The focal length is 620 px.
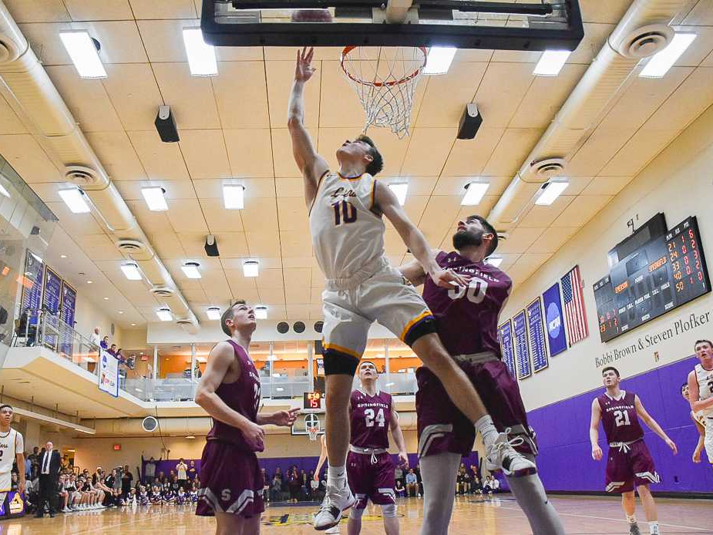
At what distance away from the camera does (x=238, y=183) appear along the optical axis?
1215 cm

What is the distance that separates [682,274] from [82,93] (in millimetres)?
10189

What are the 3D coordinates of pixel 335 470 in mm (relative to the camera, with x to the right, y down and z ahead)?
(-93, 909, 2790)

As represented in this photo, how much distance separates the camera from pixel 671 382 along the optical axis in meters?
11.3

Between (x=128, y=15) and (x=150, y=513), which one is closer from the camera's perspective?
(x=128, y=15)

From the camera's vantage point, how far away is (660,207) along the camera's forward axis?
38.2 ft

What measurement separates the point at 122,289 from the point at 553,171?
44.2ft

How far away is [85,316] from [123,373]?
7.55 feet

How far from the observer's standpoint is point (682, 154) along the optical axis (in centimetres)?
1093

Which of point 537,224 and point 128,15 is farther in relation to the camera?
point 537,224

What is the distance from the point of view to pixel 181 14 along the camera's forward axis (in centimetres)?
771

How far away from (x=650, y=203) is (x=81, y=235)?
12.4 meters

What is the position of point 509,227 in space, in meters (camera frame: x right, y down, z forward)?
(3.52, -0.92, 14.35)

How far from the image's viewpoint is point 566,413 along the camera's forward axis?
16226 millimetres

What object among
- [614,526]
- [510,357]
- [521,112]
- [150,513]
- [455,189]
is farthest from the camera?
[510,357]

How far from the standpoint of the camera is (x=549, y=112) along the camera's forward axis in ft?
33.1

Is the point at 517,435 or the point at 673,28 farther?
the point at 673,28

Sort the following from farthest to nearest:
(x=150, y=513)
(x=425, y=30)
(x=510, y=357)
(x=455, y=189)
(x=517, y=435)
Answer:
1. (x=510, y=357)
2. (x=150, y=513)
3. (x=455, y=189)
4. (x=425, y=30)
5. (x=517, y=435)

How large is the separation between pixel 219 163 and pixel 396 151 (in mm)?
3221

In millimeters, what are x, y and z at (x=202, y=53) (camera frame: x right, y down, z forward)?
(-2052, -2848, 8332)

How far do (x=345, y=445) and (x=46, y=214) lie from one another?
38.0 ft

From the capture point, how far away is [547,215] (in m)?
14.1

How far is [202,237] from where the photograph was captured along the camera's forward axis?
1486 centimetres
